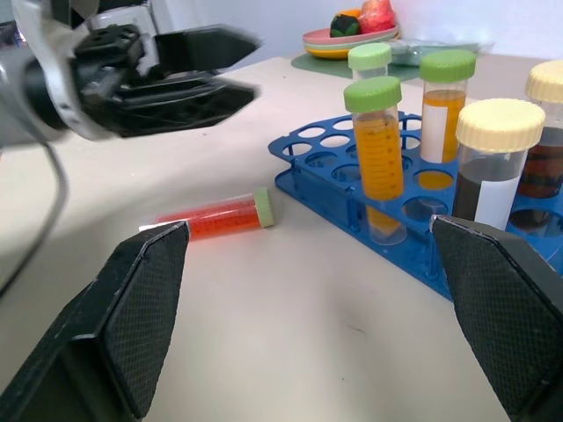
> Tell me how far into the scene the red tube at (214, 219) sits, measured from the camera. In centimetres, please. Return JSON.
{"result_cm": 29.1}
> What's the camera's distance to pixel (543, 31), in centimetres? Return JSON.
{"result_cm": 52.4}
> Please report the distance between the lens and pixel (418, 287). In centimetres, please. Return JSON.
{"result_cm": 22.9}
